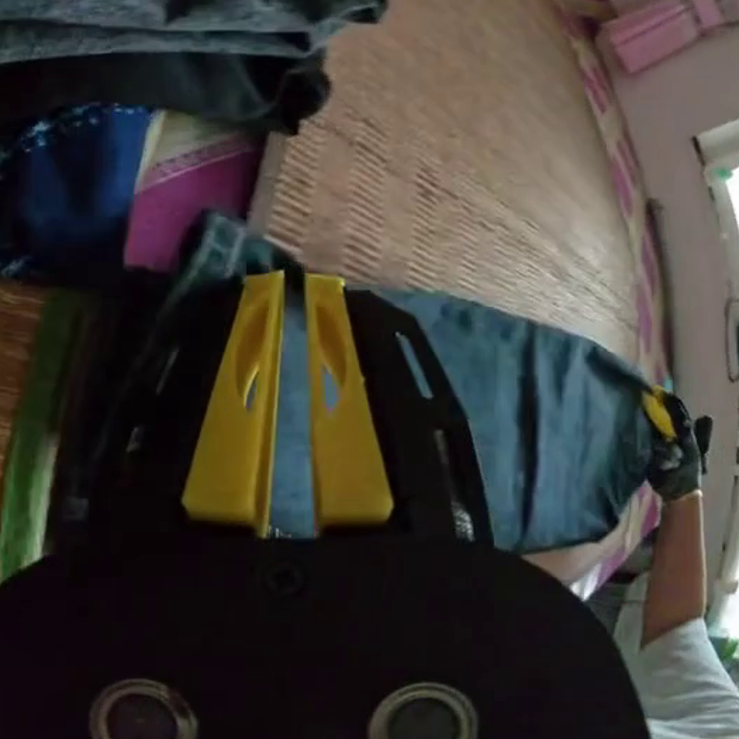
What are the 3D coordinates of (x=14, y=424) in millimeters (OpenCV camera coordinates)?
(-137, 31, 119)

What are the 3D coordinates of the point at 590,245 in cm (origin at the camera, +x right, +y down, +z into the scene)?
(36.5, -17.8, 58.2)

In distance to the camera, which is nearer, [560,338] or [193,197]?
[193,197]

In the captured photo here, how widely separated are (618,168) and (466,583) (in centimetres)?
120.5

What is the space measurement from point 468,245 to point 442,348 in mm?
104

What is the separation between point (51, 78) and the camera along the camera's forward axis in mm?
78

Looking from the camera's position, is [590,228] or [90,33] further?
[590,228]

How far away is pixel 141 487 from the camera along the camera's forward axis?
0.06m

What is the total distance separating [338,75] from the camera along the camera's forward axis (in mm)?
241

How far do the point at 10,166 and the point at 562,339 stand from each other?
50.3cm

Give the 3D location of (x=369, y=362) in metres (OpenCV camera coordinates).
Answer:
(0.000, -0.002, 0.093)

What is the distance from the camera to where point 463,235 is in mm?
332

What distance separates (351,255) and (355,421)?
183 mm

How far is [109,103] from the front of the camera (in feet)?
0.33

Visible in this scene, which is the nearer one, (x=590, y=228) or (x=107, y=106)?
(x=107, y=106)

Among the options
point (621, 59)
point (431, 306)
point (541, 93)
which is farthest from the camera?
point (621, 59)

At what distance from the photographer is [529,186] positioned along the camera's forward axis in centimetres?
44.4

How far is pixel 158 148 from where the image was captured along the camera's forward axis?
167mm

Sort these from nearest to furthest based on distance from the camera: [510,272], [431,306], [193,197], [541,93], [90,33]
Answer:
1. [90,33]
2. [193,197]
3. [431,306]
4. [510,272]
5. [541,93]

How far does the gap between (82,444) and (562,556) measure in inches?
21.63

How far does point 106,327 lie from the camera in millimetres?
147

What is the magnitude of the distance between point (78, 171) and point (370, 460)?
13.6cm

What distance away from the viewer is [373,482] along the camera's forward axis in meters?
0.07
